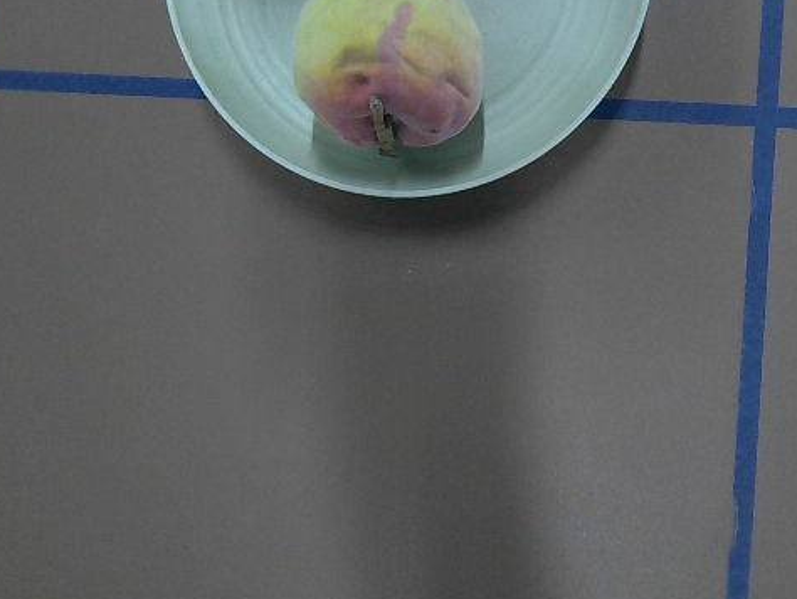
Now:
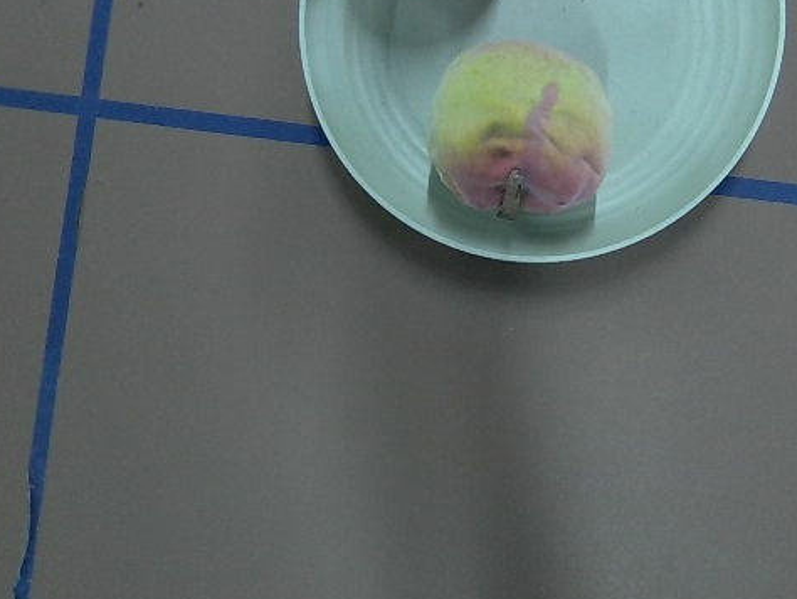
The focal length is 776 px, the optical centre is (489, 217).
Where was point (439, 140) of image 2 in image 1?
[298, 73]
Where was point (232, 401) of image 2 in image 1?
[133, 367]
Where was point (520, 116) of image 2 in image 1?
[372, 39]
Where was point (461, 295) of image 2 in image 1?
[356, 241]
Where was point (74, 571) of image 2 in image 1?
out of view
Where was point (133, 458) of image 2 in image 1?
[38, 432]
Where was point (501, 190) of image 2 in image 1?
[370, 122]
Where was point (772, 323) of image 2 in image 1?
[674, 247]
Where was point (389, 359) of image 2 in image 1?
[288, 312]
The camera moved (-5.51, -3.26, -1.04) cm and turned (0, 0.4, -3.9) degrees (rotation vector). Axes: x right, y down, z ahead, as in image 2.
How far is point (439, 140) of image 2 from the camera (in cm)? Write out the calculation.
Match in image 1: (298, 73)
Lens distortion: small
Corrected for the turn = (298, 73) rotated by (0, -0.4, 3.9) degrees = (303, 60)
Disparity in x = 303 - 439 = -136 px
Pixels from centre = 303 - 489 = -186 px
Depth = (focal length * move right - pixels from centre * move ahead) / disparity = (776 * (-5.51) - (-186) * (-1.04)) / (-136) = (-4275.76 - 193.44) / (-136) = -4469.2 / (-136) = 32.9 cm
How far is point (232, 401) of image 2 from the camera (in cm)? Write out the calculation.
Match in image 1: (133, 367)
Lens distortion: small
Corrected for the turn = (133, 367) rotated by (0, -0.4, 3.9) degrees = (117, 343)
Disparity in x = 117 - 232 = -115 px
Pixels from centre = 117 - 489 = -372 px
Depth = (focal length * move right - pixels from centre * move ahead) / disparity = (776 * (-5.51) - (-372) * (-1.04)) / (-115) = (-4275.76 - 386.88) / (-115) = -4662.64 / (-115) = 40.5 cm
